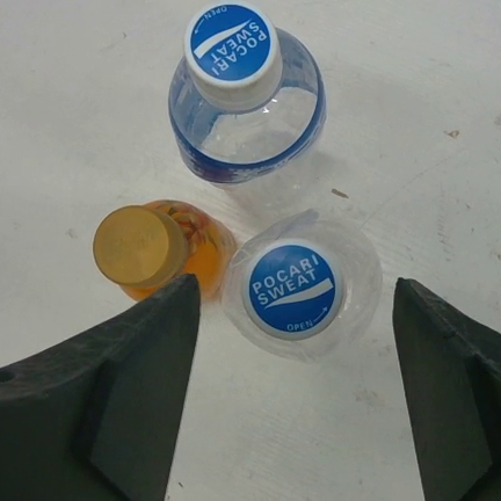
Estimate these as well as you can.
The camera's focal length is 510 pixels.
In a per-half count of items, which half's total, left or right, does the small orange bottle near [159, 240] add to? -> left
Viewed upside down, would the small orange bottle near [159, 240] look lower in the photo than the blue-and-white bottle cap near [231, 36]? -> no
Which way, right or left, is the correct direction to pan the camera to centre the small orange bottle near [159, 240]? -> left
Scanning the photo from top to bottom, which of the blue-labelled bottle near [245, 89] or the small orange bottle near [159, 240] would you reach first? -> the blue-labelled bottle
